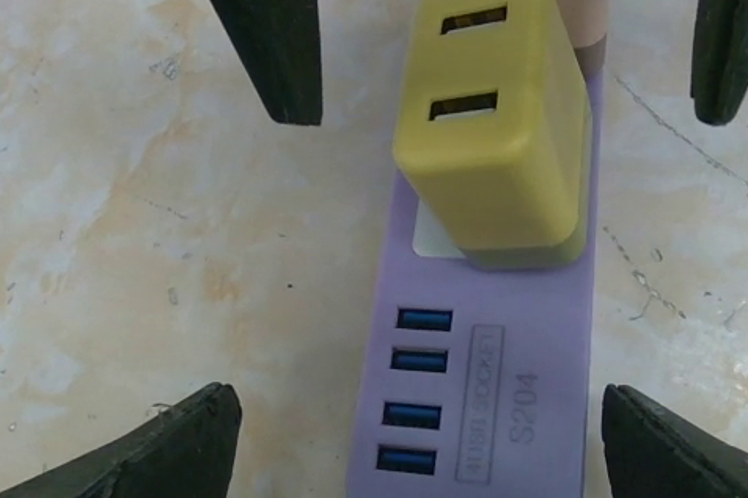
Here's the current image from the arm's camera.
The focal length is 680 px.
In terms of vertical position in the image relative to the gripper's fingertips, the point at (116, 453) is further down.
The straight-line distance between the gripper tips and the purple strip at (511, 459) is 2.5 cm.
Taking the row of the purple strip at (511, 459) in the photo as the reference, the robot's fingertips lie above it.
